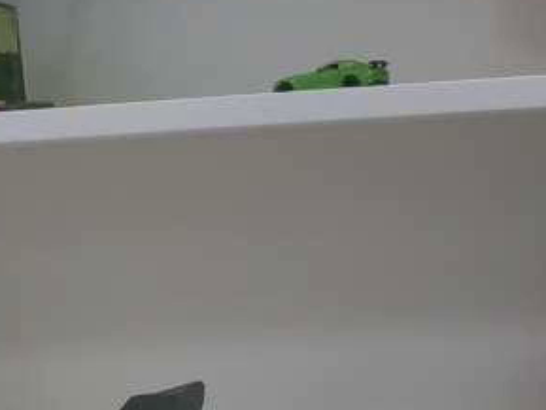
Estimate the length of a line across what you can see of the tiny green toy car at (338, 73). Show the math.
Actual size ≈ 7.6 cm
Opposite edges: (281, 78), (389, 70)
Size in the image = √((389 − 281)² + (78 − 70)²) = 108 px
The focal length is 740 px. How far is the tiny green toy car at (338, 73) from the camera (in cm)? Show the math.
Depth = focal length × actual size / size in the image = 740 × 7.6 / 108 = 52.1 cm
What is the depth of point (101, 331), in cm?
69.1
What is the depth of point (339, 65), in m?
0.510
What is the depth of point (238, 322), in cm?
68.6
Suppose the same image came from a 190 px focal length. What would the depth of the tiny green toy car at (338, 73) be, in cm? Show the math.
Depth = focal length × actual size / size in the image = 190 × 7.6 / 108 = 13.4 cm
